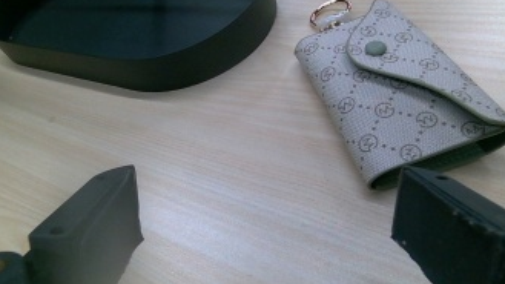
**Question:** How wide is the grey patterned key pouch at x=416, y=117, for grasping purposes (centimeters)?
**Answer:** My estimate is 6.1 cm.

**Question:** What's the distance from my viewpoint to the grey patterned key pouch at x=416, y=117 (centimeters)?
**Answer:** I'd say 14.9 cm.

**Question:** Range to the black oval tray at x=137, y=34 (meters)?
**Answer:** Maybe 0.282 m.

